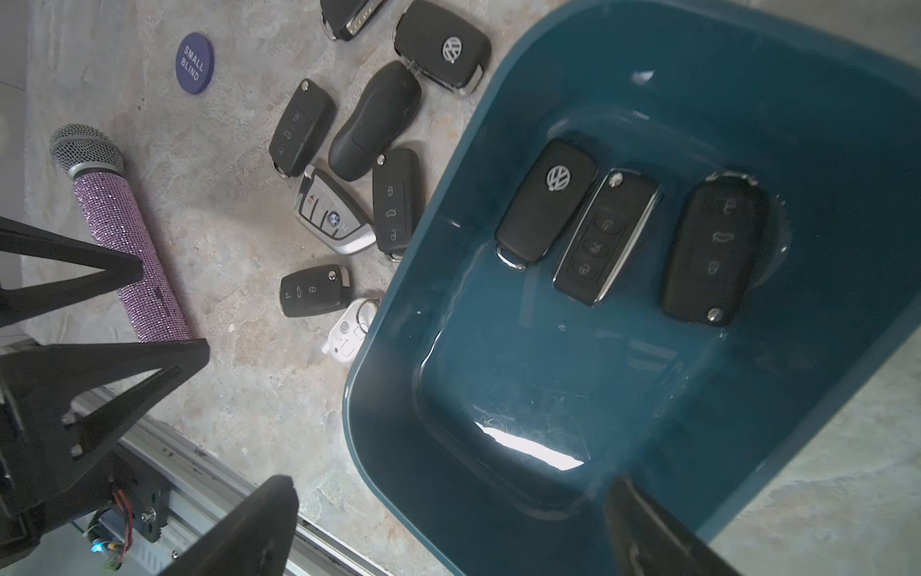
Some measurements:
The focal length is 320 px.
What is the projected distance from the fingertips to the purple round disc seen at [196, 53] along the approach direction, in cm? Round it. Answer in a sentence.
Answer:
The gripper's remaining advance to be level with the purple round disc seen at [196, 53] is 31 cm.
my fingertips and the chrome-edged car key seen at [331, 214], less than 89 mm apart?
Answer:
no
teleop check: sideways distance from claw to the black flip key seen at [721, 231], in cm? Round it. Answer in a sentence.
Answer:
The lateral offset of the black flip key seen at [721, 231] from the gripper fingertips is 13 cm to the right.
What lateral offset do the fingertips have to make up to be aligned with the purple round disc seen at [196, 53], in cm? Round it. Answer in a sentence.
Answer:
The lateral move that lines the hand up with the purple round disc seen at [196, 53] is 24 cm to the left.
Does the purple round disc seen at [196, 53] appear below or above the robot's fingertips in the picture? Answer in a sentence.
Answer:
In the picture, the purple round disc seen at [196, 53] is above the robot's fingertips.
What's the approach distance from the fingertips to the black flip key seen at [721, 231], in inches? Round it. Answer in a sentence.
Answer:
Looking down the gripper's axis, the fingertips are behind the black flip key seen at [721, 231] by 4 in.
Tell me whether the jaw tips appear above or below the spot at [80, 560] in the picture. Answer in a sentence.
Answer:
The jaw tips appear above the spot at [80, 560] in the picture.
